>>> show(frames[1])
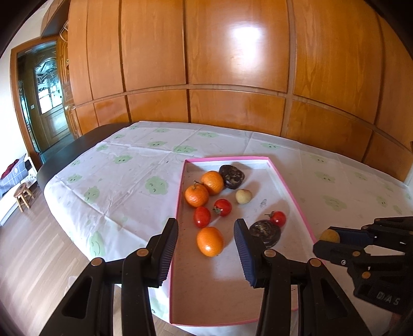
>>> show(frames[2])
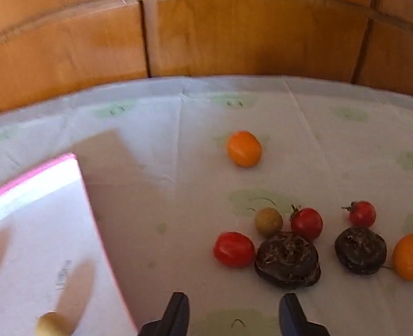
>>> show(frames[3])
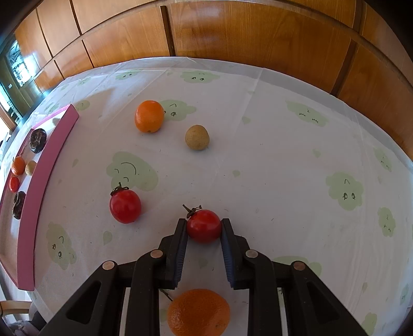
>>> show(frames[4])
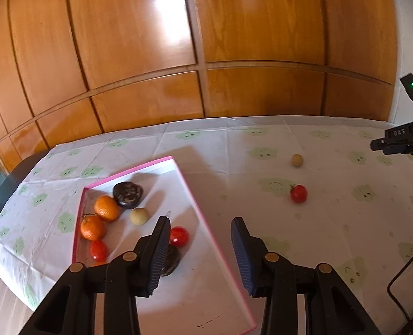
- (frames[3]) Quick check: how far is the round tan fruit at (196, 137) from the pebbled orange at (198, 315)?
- around 14.0 cm
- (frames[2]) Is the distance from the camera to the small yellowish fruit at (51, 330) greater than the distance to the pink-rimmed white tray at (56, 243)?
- nope
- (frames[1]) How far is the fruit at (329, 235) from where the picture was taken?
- around 11.1 cm
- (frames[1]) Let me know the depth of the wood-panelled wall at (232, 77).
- around 47.1 cm
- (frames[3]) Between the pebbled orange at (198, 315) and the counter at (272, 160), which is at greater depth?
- the counter
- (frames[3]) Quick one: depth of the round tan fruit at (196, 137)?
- around 14.8 cm
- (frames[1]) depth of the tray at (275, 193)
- around 28.7 cm
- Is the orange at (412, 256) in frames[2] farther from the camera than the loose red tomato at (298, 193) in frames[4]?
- nope
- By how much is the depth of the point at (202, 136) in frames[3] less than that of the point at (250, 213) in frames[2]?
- 9.4 cm
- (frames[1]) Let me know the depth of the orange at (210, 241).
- around 18.2 cm
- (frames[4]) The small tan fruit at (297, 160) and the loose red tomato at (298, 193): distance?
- around 9.4 cm
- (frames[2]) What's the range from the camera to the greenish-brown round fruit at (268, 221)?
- around 21.6 cm
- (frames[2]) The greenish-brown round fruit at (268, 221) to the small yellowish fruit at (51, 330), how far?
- around 18.4 cm
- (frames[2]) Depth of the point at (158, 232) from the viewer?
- around 22.7 cm
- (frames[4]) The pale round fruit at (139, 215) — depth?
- around 24.1 cm
